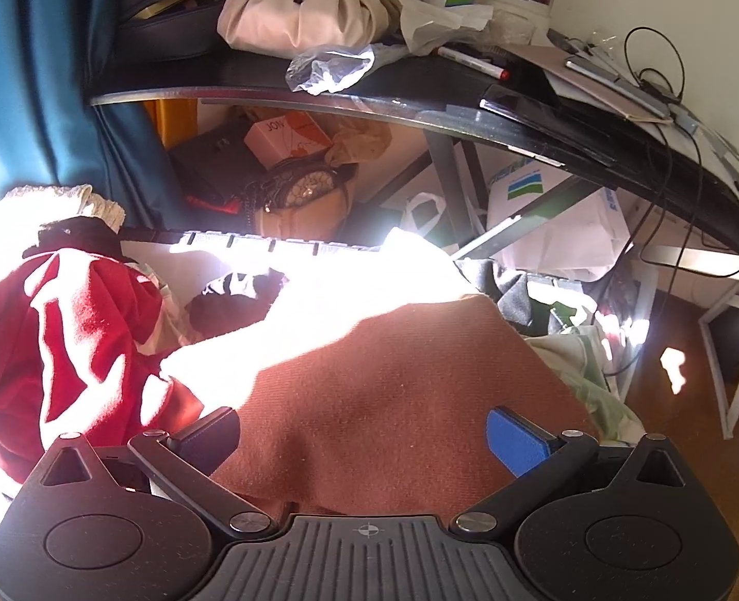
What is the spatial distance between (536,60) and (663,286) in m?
1.186

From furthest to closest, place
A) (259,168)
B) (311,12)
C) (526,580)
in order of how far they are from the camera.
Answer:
(259,168) > (311,12) > (526,580)

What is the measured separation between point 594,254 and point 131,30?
0.920 meters

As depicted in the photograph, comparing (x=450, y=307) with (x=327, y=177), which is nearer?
(x=450, y=307)

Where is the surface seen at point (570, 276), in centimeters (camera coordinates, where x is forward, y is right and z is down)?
(80.2, 46.2, -5.9)

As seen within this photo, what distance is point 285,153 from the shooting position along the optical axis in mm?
716

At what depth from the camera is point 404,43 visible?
0.414 metres

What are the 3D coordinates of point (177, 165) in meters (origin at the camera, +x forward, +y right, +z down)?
(0.617, -0.351, -0.252)

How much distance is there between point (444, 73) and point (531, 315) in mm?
303

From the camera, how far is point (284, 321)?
25.6 cm

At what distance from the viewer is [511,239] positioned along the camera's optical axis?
527mm

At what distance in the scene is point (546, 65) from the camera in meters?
0.399

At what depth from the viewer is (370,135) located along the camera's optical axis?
0.824 meters

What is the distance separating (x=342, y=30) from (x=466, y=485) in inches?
16.22

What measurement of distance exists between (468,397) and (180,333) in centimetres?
29.7

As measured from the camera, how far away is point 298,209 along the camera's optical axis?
72.2 centimetres

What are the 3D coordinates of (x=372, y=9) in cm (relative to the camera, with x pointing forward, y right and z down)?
(34.2, 0.4, -32.7)

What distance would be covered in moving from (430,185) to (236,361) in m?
0.812

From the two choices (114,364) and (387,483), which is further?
(114,364)

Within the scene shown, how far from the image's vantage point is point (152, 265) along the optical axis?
0.448 metres

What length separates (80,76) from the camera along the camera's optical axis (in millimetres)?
312

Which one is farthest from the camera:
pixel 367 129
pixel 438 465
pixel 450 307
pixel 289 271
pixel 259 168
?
pixel 367 129

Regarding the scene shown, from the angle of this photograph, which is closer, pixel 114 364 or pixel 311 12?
pixel 114 364
